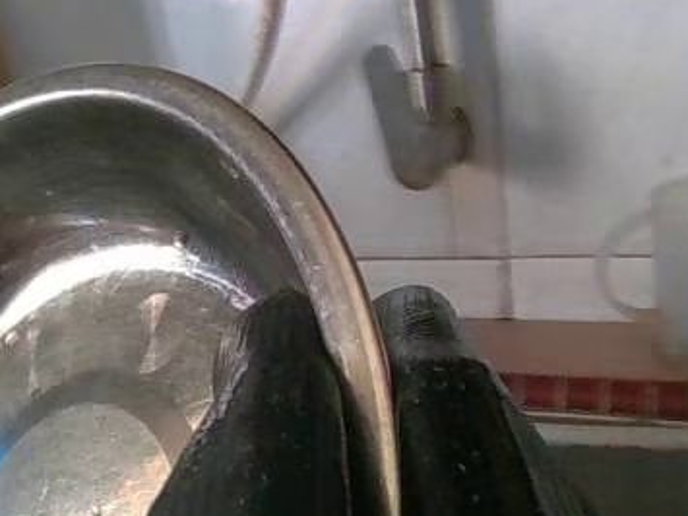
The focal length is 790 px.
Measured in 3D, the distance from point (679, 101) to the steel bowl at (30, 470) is 34 centimeters.
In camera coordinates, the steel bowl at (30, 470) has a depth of 16 centimeters.
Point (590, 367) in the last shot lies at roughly 39 centimeters from the camera.
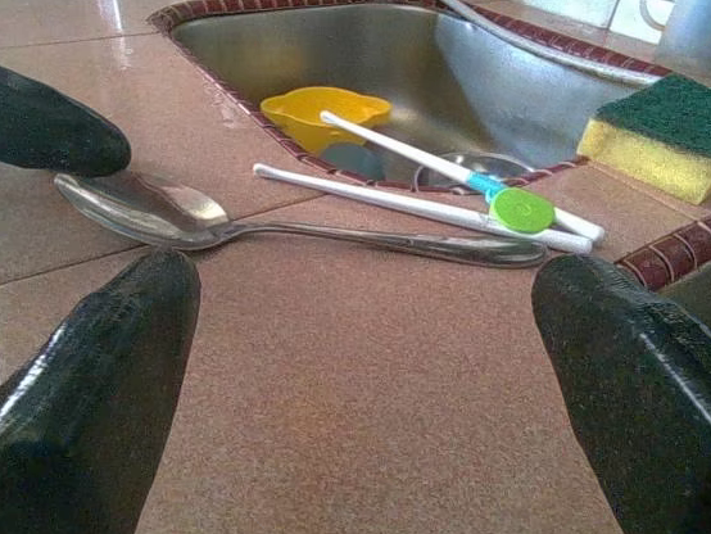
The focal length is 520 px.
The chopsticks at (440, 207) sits 23 centimeters from the camera.
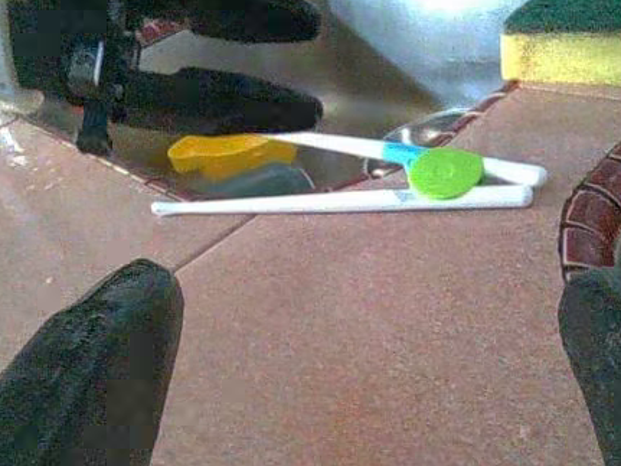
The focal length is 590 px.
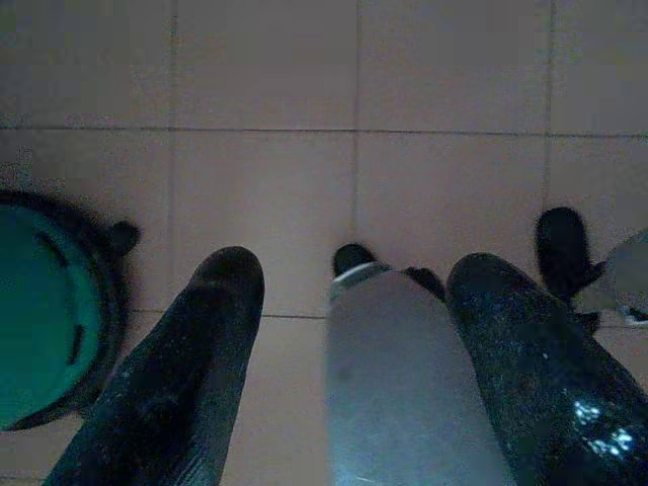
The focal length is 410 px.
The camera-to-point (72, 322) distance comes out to 54 centimeters.
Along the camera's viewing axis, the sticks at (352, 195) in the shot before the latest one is 21 centimeters out.
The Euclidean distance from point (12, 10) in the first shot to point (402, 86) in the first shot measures 29 centimeters.
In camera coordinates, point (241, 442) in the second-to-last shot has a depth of 14 centimeters.
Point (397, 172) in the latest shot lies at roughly 62 centimeters from the camera.
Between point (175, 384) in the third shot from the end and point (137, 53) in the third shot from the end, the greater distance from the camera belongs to point (137, 53) in the third shot from the end.
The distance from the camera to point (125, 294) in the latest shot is 64 centimeters.
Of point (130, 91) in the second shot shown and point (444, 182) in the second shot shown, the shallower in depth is point (444, 182) in the second shot shown.
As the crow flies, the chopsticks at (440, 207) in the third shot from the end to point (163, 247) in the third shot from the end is 12 centimeters.
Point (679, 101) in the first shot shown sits 38 centimeters from the camera.
